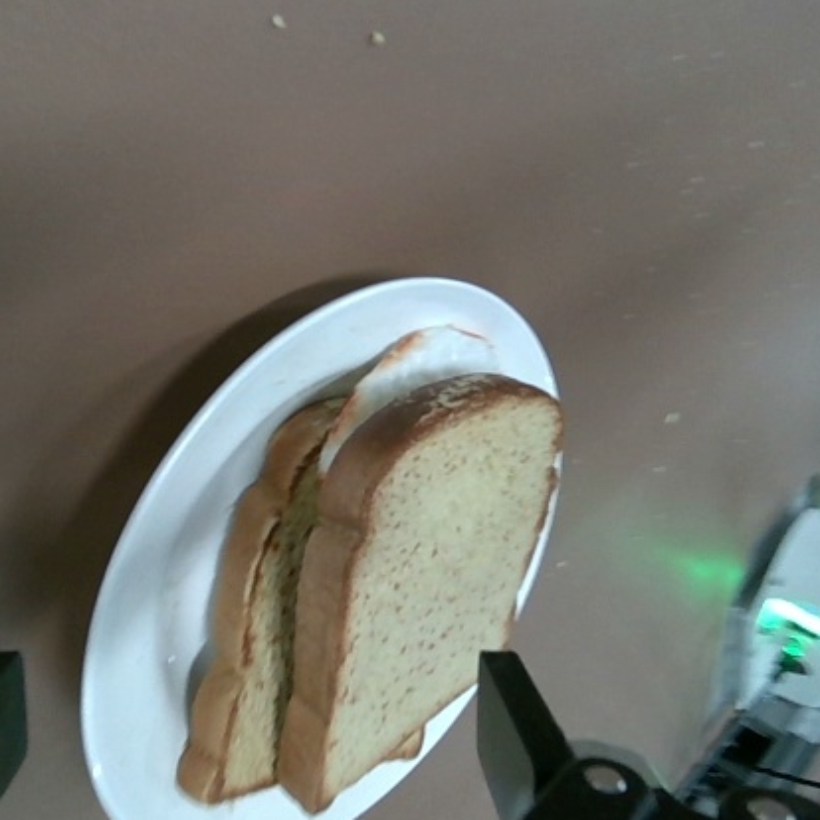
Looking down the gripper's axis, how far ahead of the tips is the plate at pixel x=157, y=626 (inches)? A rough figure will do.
3 in
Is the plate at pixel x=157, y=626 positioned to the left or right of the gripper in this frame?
Left
